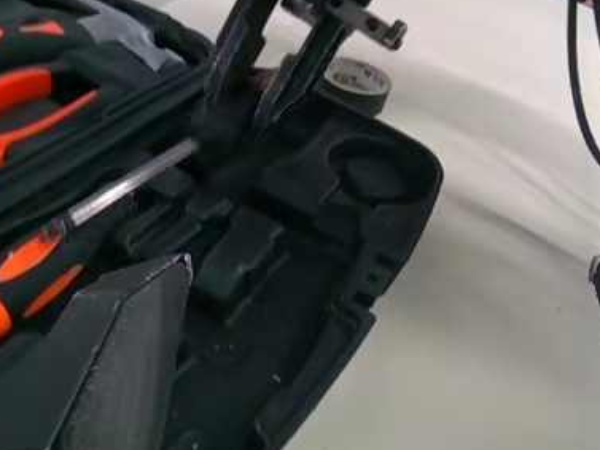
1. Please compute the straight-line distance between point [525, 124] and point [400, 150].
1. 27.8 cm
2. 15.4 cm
2
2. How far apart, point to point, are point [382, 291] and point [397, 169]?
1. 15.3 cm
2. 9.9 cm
2
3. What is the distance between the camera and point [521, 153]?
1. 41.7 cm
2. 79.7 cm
1
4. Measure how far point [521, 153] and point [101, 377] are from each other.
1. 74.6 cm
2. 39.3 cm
2
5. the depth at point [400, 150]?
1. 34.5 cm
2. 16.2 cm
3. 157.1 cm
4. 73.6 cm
1
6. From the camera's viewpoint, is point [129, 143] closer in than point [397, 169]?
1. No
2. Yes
2
